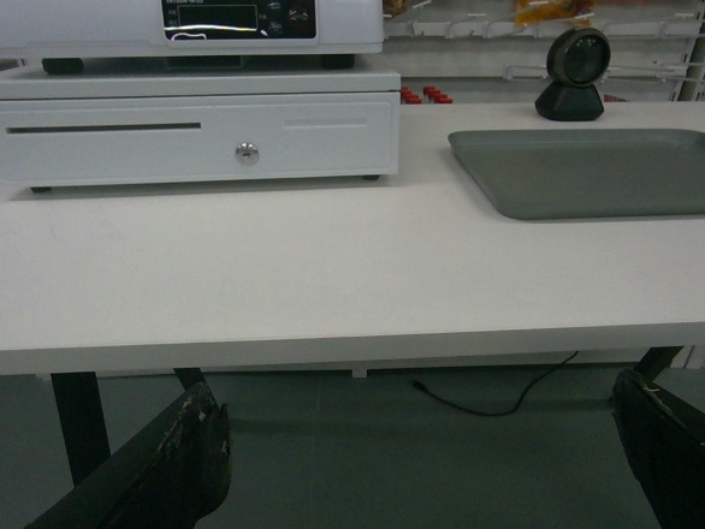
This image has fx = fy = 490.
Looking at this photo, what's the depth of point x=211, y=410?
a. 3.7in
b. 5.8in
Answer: a. 3.7in
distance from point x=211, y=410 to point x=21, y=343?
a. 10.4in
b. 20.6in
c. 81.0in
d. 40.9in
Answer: a. 10.4in
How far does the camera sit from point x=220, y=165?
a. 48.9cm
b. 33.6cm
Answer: a. 48.9cm
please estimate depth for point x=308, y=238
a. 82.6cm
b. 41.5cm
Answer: b. 41.5cm
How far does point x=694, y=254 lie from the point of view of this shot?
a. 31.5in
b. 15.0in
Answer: b. 15.0in
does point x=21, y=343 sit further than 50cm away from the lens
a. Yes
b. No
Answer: b. No
